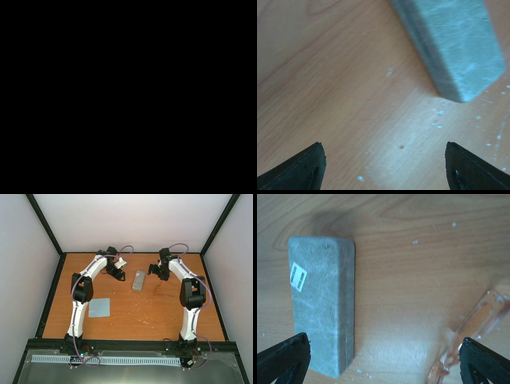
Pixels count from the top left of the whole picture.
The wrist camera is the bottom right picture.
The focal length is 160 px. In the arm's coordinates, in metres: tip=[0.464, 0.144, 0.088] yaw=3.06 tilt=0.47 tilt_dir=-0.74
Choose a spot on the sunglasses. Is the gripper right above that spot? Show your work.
Sunglasses: at (478, 322)
Going straight down, the gripper lands at: (412, 305)
Gap right in the image ≈ 0.062 m
Gap up in the image ≈ -0.010 m
Image right, in the arm's axes = (cos(yaw), sin(yaw)) = (cos(3.06), sin(3.06)) = (-0.997, 0.082)
Image up, in the arm's axes = (-sin(yaw), cos(yaw)) = (-0.082, -0.997)
Move = gap right * image right + gap up * image up = 0.062 * (-0.997, 0.082) + (-0.010) * (-0.082, -0.997) = (-0.061, 0.015) m
Target = tip + move = (0.464, 0.144) + (-0.061, 0.015) = (0.403, 0.159) m
Length of the move = sqrt((-0.061)^2 + 0.015^2) = 0.063 m
Lined up (within 0.02 m)? 0.063 >= 0.02, so no
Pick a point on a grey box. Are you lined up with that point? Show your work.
Grey box: at (322, 308)
Going straight down, the gripper lands at: (412, 305)
Gap right in the image ≈ -0.086 m
Gap up in the image ≈ -0.002 m
Image right, in the arm's axes = (cos(yaw), sin(yaw)) = (cos(3.06), sin(3.06)) = (-0.997, 0.082)
Image up, in the arm's axes = (-sin(yaw), cos(yaw)) = (-0.082, -0.997)
Move = gap right * image right + gap up * image up = -0.086 * (-0.997, 0.082) + (-0.002) * (-0.082, -0.997) = (0.086, -0.005) m
Target = tip + move = (0.464, 0.144) + (0.086, -0.005) = (0.550, 0.139) m
Length of the move = sqrt(0.086^2 + (-0.005)^2) = 0.086 m
Lined up (within 0.02 m)? 0.086 >= 0.02, so no
